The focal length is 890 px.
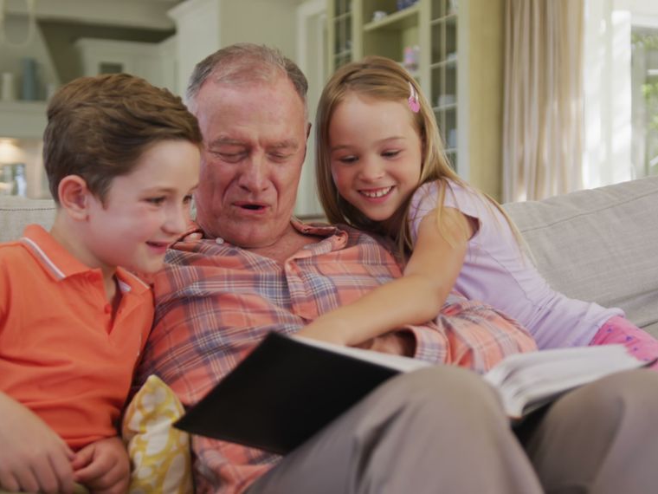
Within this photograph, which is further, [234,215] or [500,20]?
[500,20]

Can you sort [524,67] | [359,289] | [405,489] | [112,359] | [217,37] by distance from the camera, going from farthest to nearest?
1. [217,37]
2. [524,67]
3. [359,289]
4. [112,359]
5. [405,489]

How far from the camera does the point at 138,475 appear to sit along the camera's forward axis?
114cm

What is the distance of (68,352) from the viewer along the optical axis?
3.69ft

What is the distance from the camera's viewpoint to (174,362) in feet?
4.36

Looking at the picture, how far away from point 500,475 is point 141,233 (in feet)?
1.86

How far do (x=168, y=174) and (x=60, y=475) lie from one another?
39cm

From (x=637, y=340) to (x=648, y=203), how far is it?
24.4 inches

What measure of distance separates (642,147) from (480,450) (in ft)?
15.1

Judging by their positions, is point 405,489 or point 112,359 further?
point 112,359

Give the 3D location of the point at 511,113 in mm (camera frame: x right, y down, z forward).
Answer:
(1099, -807, 5367)

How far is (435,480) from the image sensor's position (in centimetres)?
79

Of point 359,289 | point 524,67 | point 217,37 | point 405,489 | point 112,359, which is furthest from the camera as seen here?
point 217,37

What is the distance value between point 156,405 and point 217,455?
0.34 feet

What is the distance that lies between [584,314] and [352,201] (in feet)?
1.53

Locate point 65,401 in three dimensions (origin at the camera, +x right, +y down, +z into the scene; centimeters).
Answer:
(-32, 19, 110)

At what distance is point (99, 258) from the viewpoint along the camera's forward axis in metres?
1.19

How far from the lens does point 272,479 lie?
0.99m

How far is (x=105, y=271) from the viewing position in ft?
3.98

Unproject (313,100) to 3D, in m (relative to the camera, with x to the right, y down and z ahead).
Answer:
(-0.12, -1.20, 7.29)

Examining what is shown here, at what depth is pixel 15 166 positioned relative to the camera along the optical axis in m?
7.05

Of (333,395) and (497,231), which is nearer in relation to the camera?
(333,395)

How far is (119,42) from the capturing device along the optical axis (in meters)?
9.03
